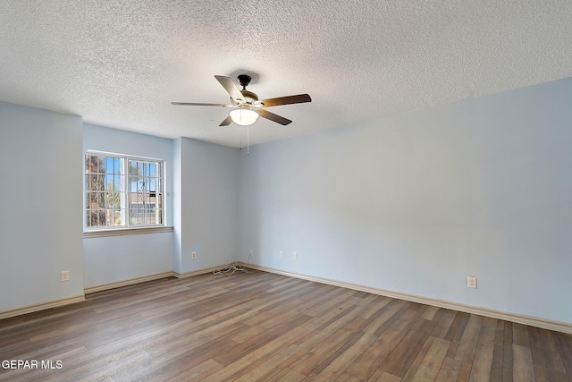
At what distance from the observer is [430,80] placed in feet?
8.50

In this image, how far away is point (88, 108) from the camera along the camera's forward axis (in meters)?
3.26

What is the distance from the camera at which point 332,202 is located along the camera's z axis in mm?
4219

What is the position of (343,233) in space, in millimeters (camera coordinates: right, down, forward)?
(863, 642, 4066)

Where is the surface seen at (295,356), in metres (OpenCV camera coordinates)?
(0.08, 1.35, 2.21)

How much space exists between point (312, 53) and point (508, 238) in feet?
9.00

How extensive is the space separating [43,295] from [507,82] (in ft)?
18.2

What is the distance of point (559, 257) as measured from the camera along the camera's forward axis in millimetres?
2607

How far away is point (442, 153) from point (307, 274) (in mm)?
2658

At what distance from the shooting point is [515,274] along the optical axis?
2805 millimetres

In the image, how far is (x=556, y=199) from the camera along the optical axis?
2633 mm

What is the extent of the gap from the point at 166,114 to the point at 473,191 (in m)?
3.78

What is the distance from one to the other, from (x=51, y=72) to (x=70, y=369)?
242 cm

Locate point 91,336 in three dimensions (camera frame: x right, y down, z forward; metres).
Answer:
(-1.81, 1.35, 2.53)

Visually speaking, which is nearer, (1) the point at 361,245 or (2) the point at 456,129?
(2) the point at 456,129

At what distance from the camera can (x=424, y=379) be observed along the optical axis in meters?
1.91

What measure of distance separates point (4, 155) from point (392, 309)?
4.73 metres

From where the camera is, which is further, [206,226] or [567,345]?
[206,226]

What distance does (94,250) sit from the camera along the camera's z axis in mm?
3871

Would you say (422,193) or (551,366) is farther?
(422,193)

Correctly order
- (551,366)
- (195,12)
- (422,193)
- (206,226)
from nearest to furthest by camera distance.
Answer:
(195,12), (551,366), (422,193), (206,226)

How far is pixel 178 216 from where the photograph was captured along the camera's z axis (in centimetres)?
466

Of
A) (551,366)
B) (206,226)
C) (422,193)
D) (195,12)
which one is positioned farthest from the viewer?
(206,226)
